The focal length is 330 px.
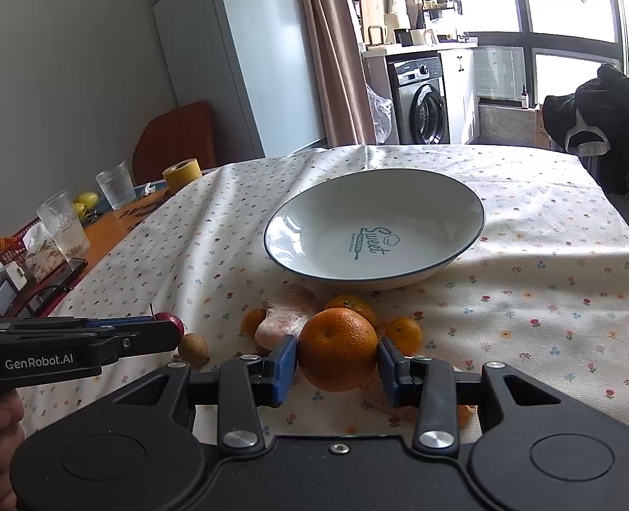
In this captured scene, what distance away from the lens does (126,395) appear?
0.072 metres

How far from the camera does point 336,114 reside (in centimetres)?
130.3

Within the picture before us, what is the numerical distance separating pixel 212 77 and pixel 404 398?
1295 millimetres

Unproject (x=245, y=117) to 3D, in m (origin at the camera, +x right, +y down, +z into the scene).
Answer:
(-0.251, -0.487, 1.099)

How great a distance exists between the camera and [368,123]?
1.388 m

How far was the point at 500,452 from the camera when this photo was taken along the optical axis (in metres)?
0.046

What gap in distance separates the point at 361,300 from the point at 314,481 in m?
0.184

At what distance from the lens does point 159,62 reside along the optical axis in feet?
4.001

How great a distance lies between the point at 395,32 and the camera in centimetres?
180.4

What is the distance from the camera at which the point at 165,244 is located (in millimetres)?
454

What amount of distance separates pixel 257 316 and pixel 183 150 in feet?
3.755

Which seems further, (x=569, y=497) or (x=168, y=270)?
(x=168, y=270)

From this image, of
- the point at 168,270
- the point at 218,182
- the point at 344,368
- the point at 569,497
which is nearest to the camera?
the point at 569,497

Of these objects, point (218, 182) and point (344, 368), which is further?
point (218, 182)

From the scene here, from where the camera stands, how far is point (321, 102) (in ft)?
4.165

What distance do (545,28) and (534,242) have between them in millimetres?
2687

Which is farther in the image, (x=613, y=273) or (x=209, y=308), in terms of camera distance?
(x=209, y=308)

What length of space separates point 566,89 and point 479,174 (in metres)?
2.571

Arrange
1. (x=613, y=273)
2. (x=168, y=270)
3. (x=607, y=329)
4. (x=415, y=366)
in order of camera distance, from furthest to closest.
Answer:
1. (x=168, y=270)
2. (x=613, y=273)
3. (x=607, y=329)
4. (x=415, y=366)

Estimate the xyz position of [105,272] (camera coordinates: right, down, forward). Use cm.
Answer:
(-31.5, 2.3, 43.2)

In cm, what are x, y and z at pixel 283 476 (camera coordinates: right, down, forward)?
(-0.6, 3.7, 4.7)

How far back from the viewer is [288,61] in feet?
3.653

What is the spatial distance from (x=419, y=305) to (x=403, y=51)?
1745 mm
